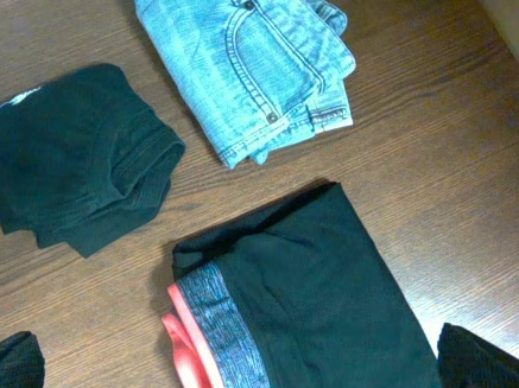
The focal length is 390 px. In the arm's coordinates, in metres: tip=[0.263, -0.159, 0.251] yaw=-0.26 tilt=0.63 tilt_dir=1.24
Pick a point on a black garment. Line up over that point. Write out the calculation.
Black garment: at (78, 150)
Going straight down, the gripper lands at: (211, 308)
Offset right in the picture ≈ -0.117 m
Offset up in the picture ≈ 0.133 m
Picture right, in the arm's axes = (cos(yaw), sin(yaw)) = (cos(-0.26), sin(-0.26)) = (0.966, -0.257)
Picture up, in the arm's axes = (-sin(yaw), cos(yaw)) = (0.257, 0.966)
Move = offset right * picture right + offset up * picture up = -0.117 * (0.966, -0.257) + 0.133 * (0.257, 0.966) = (-0.079, 0.159) m
New position = tip + move = (0.263, -0.159) + (-0.079, 0.159) = (0.184, 0.000) m
Length of the move = sqrt((-0.079)^2 + 0.159^2) = 0.178 m
Lined up before the move (within 0.02 m)? 0.178 >= 0.02, so no
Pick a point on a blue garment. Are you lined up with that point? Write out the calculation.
Blue garment: at (258, 58)
Going straight down, the gripper lands at: (211, 308)
Offset right in the picture ≈ 0.039 m
Offset up in the picture ≈ 0.222 m
Picture right, in the arm's axes = (cos(yaw), sin(yaw)) = (cos(-0.26), sin(-0.26)) = (0.966, -0.257)
Picture up, in the arm's axes = (-sin(yaw), cos(yaw)) = (0.257, 0.966)
Move = offset right * picture right + offset up * picture up = 0.039 * (0.966, -0.257) + 0.222 * (0.257, 0.966) = (0.095, 0.204) m
New position = tip + move = (0.263, -0.159) + (0.095, 0.204) = (0.358, 0.045) m
Length of the move = sqrt(0.095^2 + 0.204^2) = 0.225 m
Lined up (within 0.02 m)? 0.225 >= 0.02, so no
